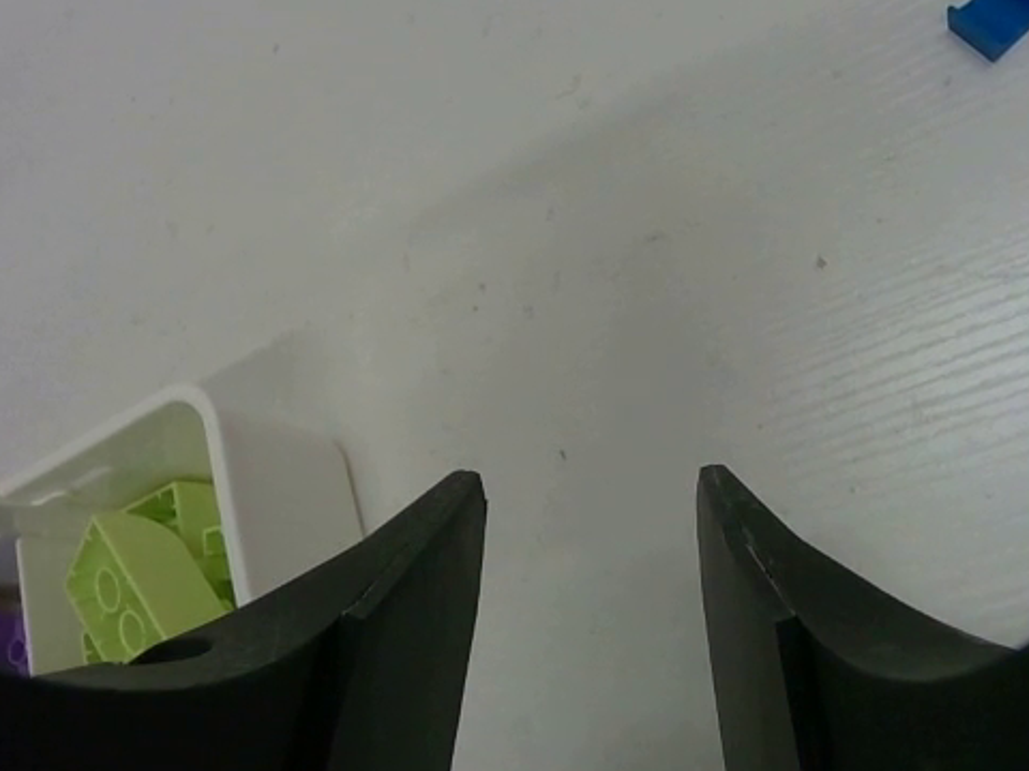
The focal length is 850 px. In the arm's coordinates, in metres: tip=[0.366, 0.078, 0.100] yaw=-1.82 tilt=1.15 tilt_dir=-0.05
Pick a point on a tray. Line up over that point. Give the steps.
Tray: at (232, 482)
Where the gripper would land: (724, 515)
Offset right in the picture ≈ -0.107 m
Offset up in the picture ≈ 0.008 m
Picture right, in the arm's axes = (cos(yaw), sin(yaw)) = (cos(-1.82), sin(-1.82)) = (-0.247, -0.969)
Picture up, in the arm's axes = (-sin(yaw), cos(yaw)) = (0.969, -0.247)
Move = offset right · picture right + offset up · picture up = -0.107 · (-0.247, -0.969) + 0.008 · (0.969, -0.247) = (0.034, 0.102) m
New position = tip + move = (0.366, 0.078) + (0.034, 0.102) = (0.400, 0.180) m
Length of the move = √(0.034² + 0.102²) = 0.108 m
Lined up before moving (within 0.02 m)? 0.108 ≥ 0.02, so no
